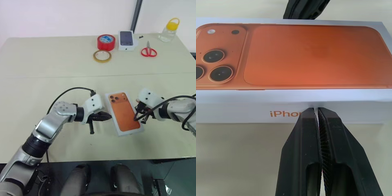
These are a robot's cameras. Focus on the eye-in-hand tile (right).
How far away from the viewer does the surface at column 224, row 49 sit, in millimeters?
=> 126 millimeters.
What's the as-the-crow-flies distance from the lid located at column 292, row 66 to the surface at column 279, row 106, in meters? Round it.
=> 0.03 meters.
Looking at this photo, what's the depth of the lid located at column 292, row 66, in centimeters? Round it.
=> 11 centimeters.
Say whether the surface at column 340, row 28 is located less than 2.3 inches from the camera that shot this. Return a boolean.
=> False
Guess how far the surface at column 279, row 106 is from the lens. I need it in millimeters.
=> 100 millimeters.
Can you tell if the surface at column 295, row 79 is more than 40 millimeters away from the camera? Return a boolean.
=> True
